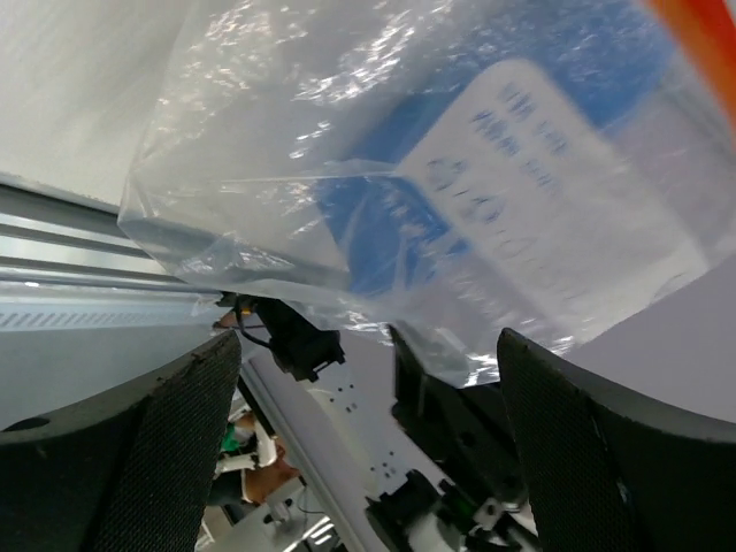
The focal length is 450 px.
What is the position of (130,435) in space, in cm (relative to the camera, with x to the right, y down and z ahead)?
(-4.2, 2.9, 7.9)

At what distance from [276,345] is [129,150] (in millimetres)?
401

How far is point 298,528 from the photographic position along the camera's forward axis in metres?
1.122

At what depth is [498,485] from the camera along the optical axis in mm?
259

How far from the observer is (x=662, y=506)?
0.204ft

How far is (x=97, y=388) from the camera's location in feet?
1.973

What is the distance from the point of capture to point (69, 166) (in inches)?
10.82

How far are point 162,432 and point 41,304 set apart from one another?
14.25 inches

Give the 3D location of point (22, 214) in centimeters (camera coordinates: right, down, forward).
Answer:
(-21.9, -3.6, 28.4)

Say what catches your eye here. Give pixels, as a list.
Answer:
- bag (437, 173)

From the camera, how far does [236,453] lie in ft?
4.865

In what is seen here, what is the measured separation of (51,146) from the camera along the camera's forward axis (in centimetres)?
25.6

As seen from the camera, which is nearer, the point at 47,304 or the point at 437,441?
the point at 437,441

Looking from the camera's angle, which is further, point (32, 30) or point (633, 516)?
point (32, 30)

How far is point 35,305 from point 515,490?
388mm

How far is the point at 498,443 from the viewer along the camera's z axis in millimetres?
264

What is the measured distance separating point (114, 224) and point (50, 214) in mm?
51

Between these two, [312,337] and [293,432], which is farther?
[293,432]
